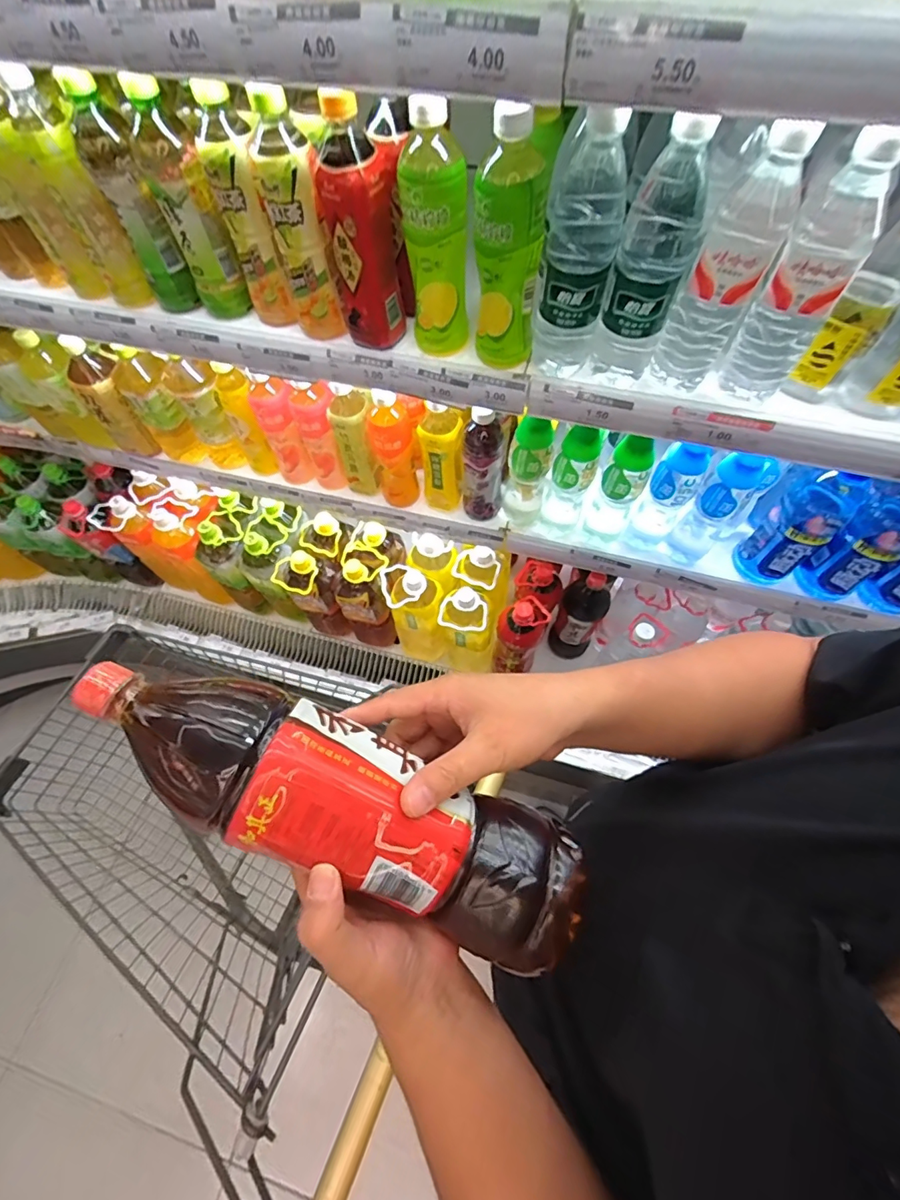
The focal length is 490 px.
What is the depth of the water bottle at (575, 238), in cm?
45.9
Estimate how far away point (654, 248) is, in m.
0.41
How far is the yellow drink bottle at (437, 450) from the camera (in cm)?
77.2
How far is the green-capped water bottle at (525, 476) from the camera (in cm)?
73.8
